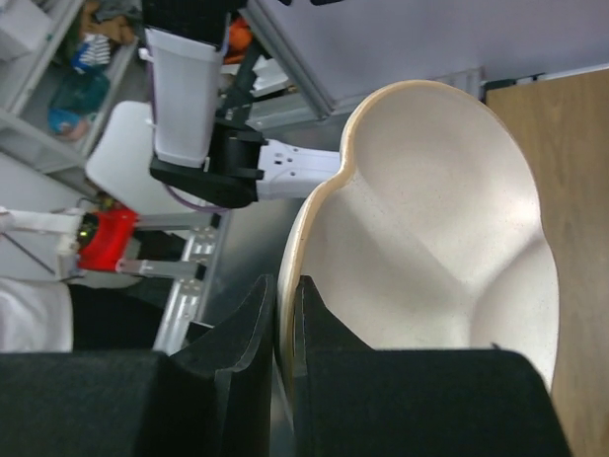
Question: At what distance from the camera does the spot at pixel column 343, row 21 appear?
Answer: 632 mm

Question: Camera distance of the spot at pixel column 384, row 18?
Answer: 614 mm

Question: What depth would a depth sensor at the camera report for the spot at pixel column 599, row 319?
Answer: 451 mm

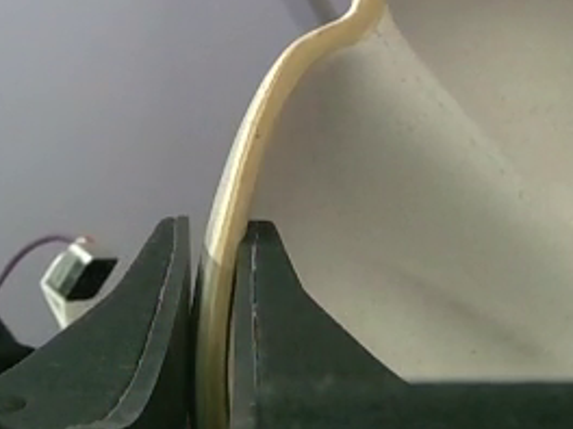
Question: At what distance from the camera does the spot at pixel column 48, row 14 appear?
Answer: 858 mm

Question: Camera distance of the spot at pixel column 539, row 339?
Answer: 209 mm

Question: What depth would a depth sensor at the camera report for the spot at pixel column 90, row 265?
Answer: 661 mm

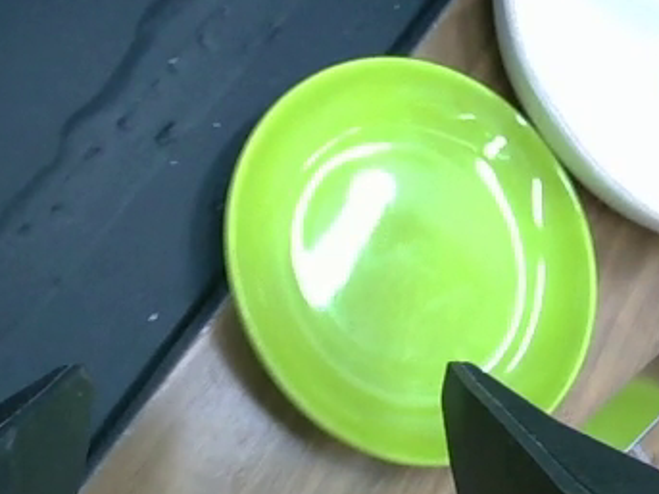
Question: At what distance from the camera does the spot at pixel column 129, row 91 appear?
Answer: 260 mm

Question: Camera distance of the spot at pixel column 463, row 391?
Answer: 131 mm

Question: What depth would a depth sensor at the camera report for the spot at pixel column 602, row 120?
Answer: 314 mm

